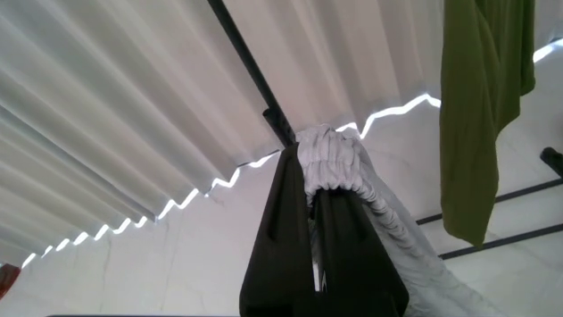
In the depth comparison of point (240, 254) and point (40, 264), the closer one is point (240, 254).
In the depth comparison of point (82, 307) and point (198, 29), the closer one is point (198, 29).
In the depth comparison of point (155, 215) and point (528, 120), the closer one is point (528, 120).
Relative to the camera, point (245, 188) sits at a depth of 159 centimetres.
